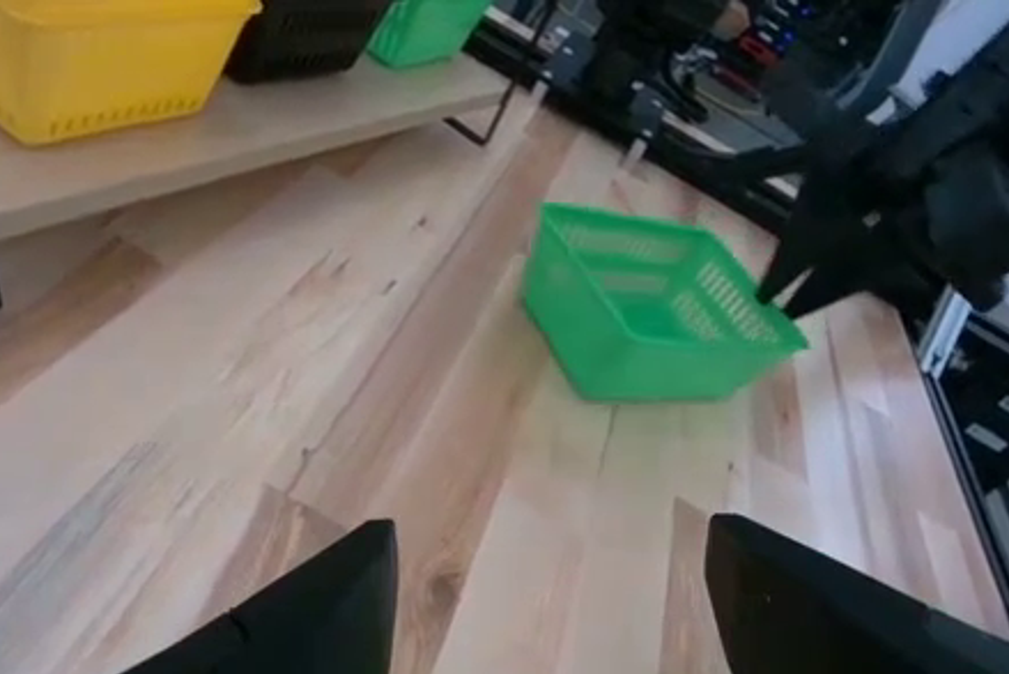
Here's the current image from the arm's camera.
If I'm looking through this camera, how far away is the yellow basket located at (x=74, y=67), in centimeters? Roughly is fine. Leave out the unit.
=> 26
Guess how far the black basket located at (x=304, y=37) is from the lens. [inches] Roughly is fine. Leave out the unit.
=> 15
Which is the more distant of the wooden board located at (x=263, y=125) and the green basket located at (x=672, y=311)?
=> green basket
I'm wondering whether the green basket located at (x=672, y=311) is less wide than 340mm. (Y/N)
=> Y
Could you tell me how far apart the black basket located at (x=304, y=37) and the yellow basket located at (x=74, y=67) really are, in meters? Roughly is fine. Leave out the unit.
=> 0.15
